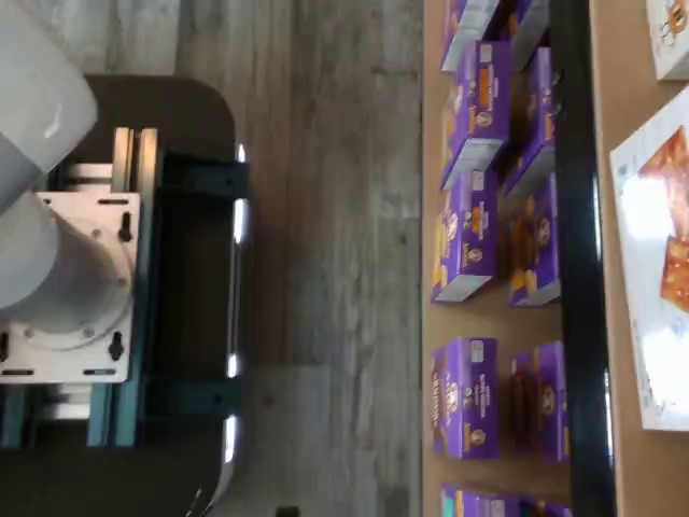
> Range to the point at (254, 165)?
about 1107 mm
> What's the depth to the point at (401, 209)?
about 1098 mm
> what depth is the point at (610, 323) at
about 326 mm
